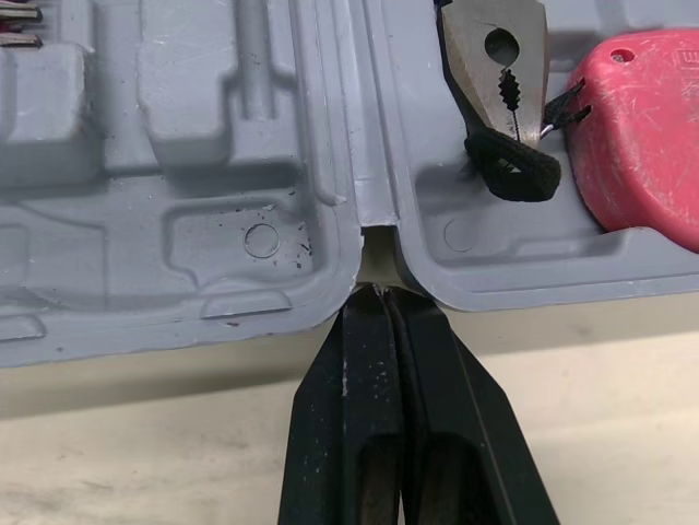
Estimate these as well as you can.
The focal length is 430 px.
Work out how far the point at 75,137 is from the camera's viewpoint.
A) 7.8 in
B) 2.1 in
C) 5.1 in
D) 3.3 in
D) 3.3 in

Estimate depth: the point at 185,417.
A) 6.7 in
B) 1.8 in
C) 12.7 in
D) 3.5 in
D) 3.5 in

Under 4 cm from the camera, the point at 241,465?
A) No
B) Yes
A) No

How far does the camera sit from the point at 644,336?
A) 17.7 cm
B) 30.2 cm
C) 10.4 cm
C) 10.4 cm

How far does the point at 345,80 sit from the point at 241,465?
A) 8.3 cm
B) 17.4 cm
A) 8.3 cm

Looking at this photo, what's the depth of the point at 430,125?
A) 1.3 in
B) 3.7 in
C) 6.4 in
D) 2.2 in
B) 3.7 in

